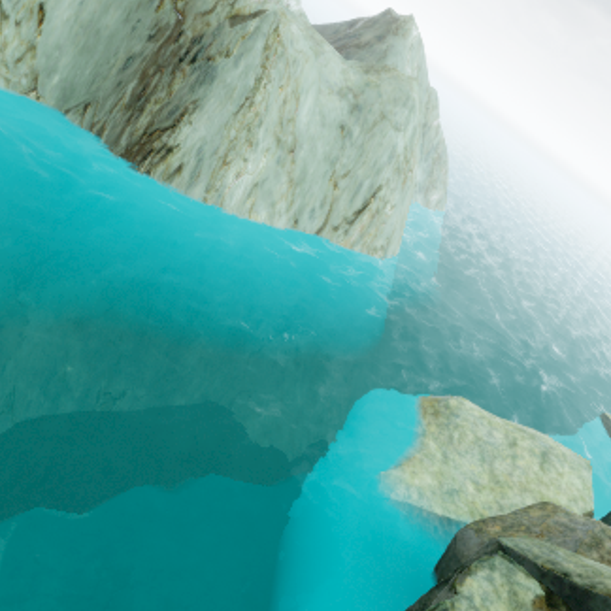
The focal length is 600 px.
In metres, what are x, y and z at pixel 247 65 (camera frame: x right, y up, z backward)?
(-1.69, 7.56, -18.98)

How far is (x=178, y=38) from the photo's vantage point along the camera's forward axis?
1882 cm

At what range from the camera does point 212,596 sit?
13999 millimetres

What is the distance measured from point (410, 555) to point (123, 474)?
431 inches

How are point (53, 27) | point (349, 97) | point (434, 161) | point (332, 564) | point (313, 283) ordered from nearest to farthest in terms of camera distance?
1. point (332, 564)
2. point (53, 27)
3. point (349, 97)
4. point (313, 283)
5. point (434, 161)

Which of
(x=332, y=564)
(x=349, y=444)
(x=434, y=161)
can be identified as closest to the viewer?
(x=332, y=564)

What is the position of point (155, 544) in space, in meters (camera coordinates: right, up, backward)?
(-3.23, -5.29, -14.31)

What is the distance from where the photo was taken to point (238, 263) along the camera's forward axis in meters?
21.7

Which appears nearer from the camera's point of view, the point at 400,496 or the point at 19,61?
the point at 400,496

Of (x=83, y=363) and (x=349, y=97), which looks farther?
(x=349, y=97)

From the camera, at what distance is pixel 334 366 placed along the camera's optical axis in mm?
26562

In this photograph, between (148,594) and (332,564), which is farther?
(148,594)

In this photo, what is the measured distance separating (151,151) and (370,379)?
15.5 metres

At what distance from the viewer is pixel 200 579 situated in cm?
1418

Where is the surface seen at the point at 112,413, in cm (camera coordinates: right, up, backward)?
(-607, -345, -2073)

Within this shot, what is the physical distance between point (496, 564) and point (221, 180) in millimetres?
15776

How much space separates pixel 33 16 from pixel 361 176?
38.5 ft

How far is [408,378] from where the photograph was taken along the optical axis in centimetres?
3643

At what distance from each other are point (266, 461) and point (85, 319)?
8523mm

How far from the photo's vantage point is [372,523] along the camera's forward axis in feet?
42.4

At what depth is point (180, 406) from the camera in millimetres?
21727

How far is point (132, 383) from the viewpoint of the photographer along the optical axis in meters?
21.0

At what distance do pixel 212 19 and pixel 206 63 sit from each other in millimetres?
1333
